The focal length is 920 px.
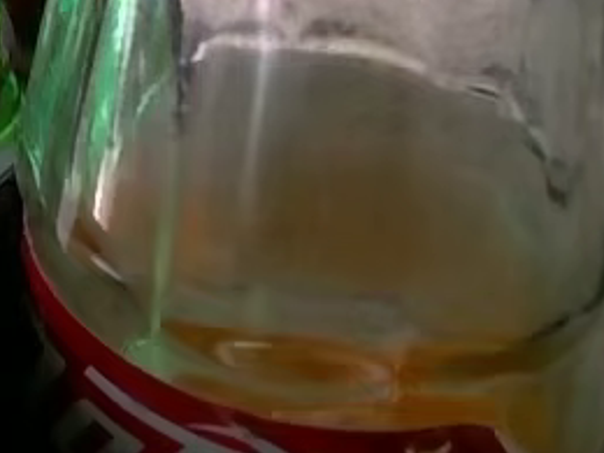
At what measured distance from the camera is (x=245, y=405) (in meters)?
0.061

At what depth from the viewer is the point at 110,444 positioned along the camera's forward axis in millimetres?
65

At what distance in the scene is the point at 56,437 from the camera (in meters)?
0.069

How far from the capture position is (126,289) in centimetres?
6.2

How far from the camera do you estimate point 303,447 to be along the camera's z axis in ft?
0.198

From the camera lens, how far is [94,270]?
63 mm

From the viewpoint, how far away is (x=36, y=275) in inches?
2.65
